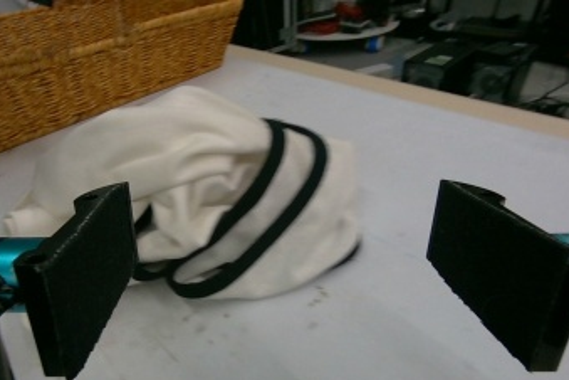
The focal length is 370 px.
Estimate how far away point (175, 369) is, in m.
0.17
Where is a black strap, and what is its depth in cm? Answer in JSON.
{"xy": [193, 290], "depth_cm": 18.6}
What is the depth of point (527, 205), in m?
0.24
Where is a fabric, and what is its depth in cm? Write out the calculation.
Pixel: (242, 182)
Edge pixels: (58, 144), (354, 250)
Apparent size = √((354 − 58)² + (250 − 144)²) = 314 px
Actual size ≈ 17.7 cm
Distance = focal length × actual size / apparent size = 370 × 17.7 / 314 = 20.9 cm
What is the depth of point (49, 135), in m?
0.39
